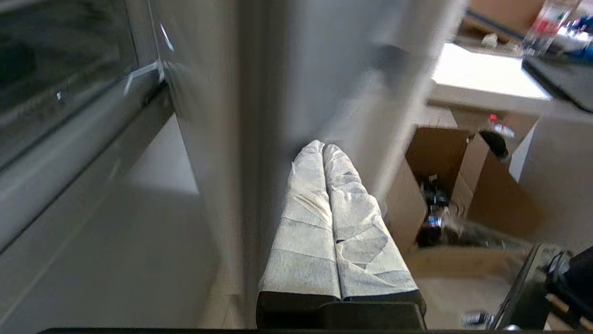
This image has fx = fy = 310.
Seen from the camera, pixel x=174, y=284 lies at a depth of 65.5 cm.
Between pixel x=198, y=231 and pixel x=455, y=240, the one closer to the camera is pixel x=198, y=231.
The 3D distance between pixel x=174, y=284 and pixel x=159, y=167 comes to 26.4 cm.
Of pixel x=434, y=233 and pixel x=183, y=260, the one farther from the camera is pixel x=434, y=233.
